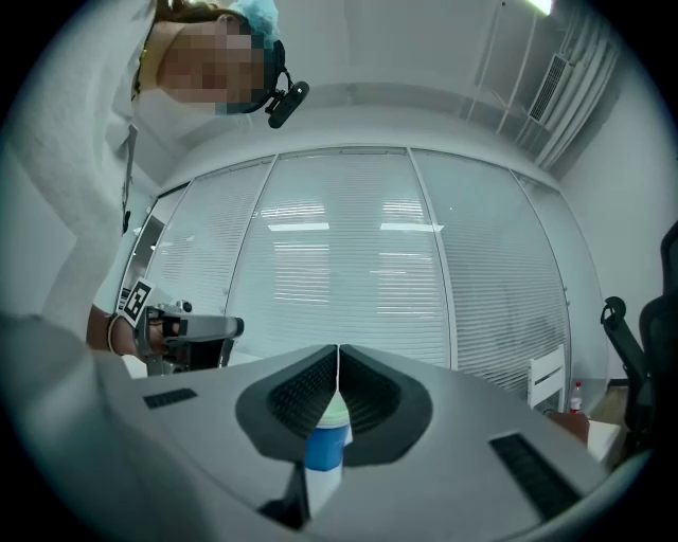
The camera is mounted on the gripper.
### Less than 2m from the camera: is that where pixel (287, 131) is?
Yes

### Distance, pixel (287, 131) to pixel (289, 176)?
About 0.806m apart.

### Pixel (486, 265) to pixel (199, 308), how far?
Close to 1.614m.

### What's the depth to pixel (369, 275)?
It's 0.730m away.

